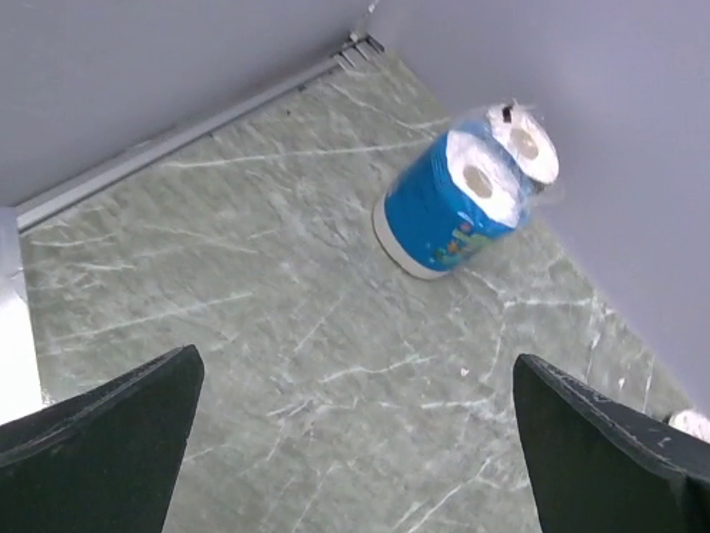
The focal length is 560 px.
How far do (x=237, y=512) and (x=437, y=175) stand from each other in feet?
1.04

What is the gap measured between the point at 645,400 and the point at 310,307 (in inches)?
18.14

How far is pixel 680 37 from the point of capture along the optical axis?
539 millimetres

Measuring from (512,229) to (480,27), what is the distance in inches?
10.85

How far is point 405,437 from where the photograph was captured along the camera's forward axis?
0.48 meters

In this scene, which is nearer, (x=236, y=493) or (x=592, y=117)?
(x=236, y=493)

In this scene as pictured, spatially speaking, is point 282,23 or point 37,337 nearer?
point 37,337

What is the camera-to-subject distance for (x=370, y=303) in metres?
0.53

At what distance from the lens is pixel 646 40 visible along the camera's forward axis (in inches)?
21.93

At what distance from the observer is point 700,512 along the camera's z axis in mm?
59

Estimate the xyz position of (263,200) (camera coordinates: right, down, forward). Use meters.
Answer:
(-0.083, -0.059, 0.517)

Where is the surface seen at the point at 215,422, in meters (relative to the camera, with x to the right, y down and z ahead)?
(-0.103, 0.115, 0.409)

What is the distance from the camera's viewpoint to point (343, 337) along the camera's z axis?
1.626 ft

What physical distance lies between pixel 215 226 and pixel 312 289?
9.9 centimetres

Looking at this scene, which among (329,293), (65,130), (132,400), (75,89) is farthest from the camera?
(329,293)

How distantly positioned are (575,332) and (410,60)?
0.40 m

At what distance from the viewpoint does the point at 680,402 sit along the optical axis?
0.71 metres

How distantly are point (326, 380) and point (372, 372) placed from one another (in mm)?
47

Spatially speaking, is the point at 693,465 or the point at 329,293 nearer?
the point at 693,465

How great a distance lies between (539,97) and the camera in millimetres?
648

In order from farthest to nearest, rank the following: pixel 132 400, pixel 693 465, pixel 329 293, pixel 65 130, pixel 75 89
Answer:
pixel 329 293, pixel 65 130, pixel 75 89, pixel 132 400, pixel 693 465

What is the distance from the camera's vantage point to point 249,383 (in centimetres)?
43.5

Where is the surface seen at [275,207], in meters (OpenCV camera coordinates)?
(-0.073, -0.053, 0.520)
